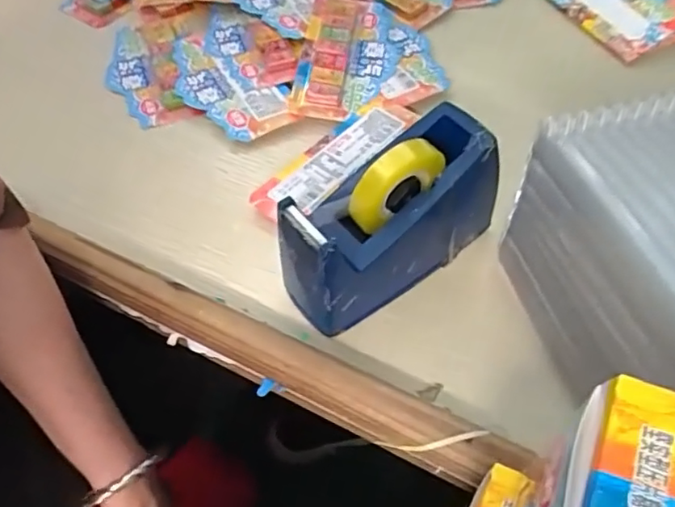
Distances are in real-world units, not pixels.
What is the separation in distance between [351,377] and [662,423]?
0.18 metres

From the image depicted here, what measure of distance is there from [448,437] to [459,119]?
0.17 metres

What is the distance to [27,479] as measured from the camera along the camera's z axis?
356mm

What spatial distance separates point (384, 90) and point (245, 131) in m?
0.12

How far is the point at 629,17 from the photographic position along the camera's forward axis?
1.595 feet

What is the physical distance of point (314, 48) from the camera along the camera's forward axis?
0.48 meters

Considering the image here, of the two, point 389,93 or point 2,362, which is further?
point 389,93

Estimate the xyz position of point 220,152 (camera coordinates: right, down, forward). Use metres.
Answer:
(-0.090, -0.078, 0.445)

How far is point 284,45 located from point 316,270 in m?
0.28

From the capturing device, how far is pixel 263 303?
0.36 meters

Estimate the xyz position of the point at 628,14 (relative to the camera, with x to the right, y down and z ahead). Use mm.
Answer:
(247, -203, 489)

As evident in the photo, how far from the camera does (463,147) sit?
31.9 centimetres

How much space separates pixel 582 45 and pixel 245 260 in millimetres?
344

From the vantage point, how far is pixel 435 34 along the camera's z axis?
1.713ft

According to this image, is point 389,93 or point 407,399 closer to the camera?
point 407,399

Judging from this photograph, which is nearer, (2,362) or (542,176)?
(542,176)

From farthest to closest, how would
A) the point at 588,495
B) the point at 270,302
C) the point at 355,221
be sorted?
the point at 270,302 → the point at 355,221 → the point at 588,495

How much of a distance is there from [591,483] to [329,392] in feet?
0.58

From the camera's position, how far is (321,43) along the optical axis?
487 millimetres

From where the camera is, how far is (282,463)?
91.1 centimetres

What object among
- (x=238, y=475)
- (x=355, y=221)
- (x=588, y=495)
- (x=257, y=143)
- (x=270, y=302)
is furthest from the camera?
(x=238, y=475)

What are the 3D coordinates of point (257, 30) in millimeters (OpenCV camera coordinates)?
(-72, -200, 517)

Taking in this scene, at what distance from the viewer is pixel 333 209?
0.32 meters
